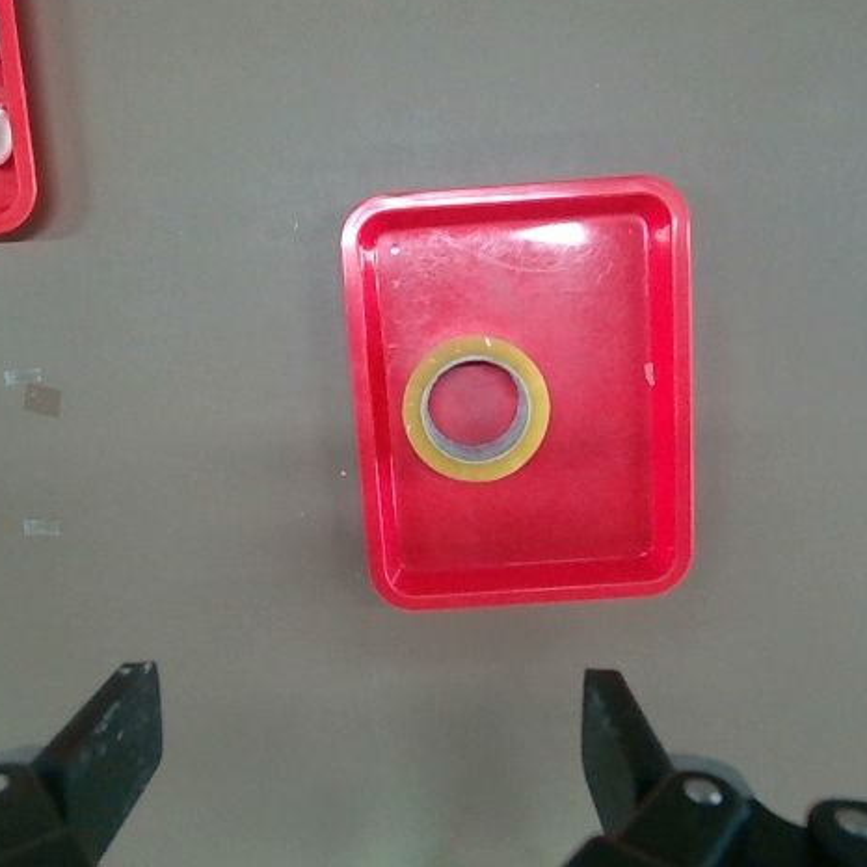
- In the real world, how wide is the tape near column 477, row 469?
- about 0.109 m
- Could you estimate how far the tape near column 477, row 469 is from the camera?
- about 0.549 m
